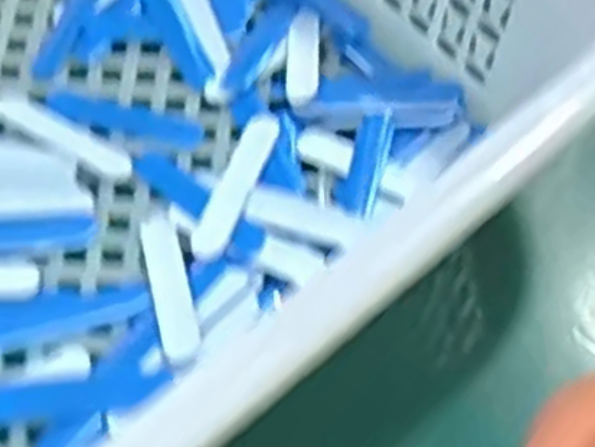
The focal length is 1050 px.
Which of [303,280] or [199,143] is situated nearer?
[303,280]

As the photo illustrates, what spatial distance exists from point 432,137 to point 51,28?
13.2 cm

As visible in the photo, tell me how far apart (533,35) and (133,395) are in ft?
0.48

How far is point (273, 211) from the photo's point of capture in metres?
0.31

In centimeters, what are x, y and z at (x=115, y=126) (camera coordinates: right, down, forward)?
(-5.6, -3.0, 33.3)

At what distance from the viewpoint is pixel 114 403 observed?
0.28 m

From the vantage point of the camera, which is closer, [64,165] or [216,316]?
[216,316]

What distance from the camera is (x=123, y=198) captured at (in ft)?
1.05

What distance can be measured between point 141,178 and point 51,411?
75 mm

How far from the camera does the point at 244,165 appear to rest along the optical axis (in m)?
0.32

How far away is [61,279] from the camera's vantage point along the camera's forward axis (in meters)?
0.31

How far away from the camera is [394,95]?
330 millimetres

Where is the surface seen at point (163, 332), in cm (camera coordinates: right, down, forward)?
(-3.6, 2.9, 28.9)

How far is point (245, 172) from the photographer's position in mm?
318

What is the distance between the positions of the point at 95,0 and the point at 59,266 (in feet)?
0.32

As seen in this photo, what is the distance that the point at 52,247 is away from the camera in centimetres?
31.1

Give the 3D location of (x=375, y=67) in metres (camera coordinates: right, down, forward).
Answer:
(0.026, -0.051, 0.345)

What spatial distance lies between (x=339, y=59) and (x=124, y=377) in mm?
126

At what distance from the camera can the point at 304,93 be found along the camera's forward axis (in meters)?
0.33

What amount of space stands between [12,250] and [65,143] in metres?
0.04
